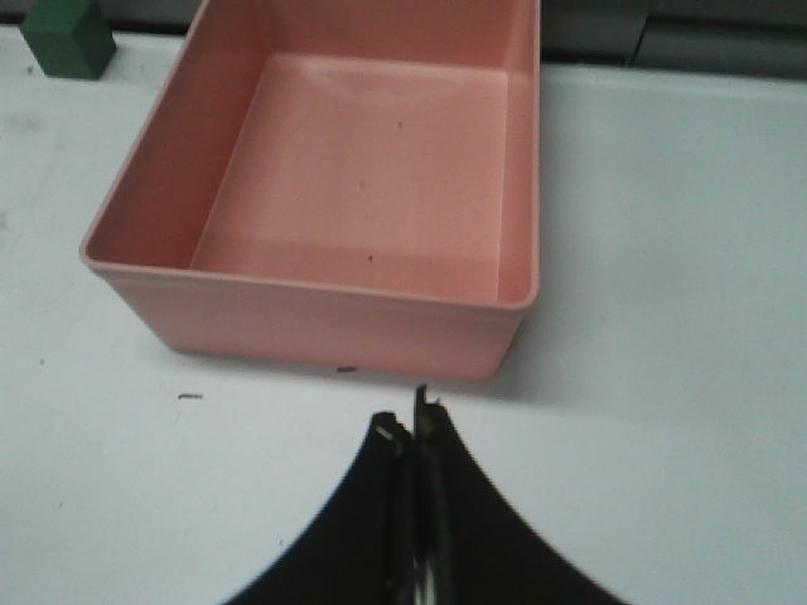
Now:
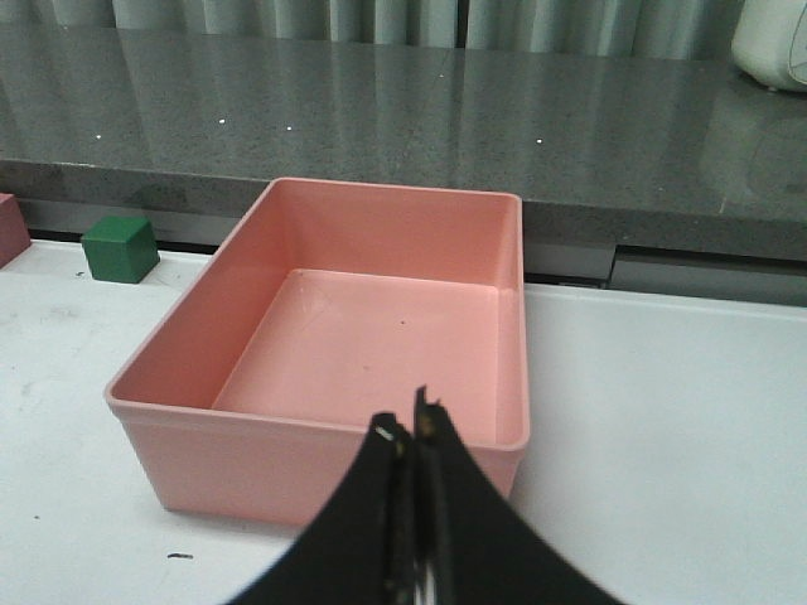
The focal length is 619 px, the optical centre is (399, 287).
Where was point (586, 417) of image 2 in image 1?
[596, 232]
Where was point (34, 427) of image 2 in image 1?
[20, 263]
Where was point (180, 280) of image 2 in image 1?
[145, 74]
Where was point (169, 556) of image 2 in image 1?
[180, 397]
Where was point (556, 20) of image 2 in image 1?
out of view
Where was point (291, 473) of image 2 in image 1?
[290, 325]
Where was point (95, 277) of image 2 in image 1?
[47, 75]
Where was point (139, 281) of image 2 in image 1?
[98, 77]
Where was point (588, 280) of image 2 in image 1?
[611, 55]
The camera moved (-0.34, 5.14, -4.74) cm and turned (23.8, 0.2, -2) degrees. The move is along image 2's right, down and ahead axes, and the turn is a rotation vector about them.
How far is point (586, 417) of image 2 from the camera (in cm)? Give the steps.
Match in image 1: (596, 232)
Lens distortion: small
With the camera's turn undone = (596, 232) rotated by (-23.8, -0.2, 2) degrees = (601, 504)
Disparity in y = 504 − 417 = 87 px
Pixels from centre = 504 − 287 = 217 px
Depth = (focal length × move down − pixels from centre × move ahead) / disparity = (619 × 5.14 − 217 × (-4.74)) / 87 = (3181.66 − (-1028.58)) / 87 = 4210.24 / 87 = 48.4 cm
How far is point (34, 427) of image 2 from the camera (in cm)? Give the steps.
Match in image 1: (20, 263)
Lens distortion: small
With the camera's turn undone = (20, 263) rotated by (-23.8, -0.2, 2) degrees = (-13, 517)
Disparity in y = 517 − 427 = 90 px
Pixels from centre = 517 − 287 = 230 px
Depth = (focal length × move down − pixels from centre × move ahead) / disparity = (619 × 5.14 − 230 × (-4.74)) / 90 = (3181.66 − (-1090.2)) / 90 = 4271.86 / 90 = 47.5 cm
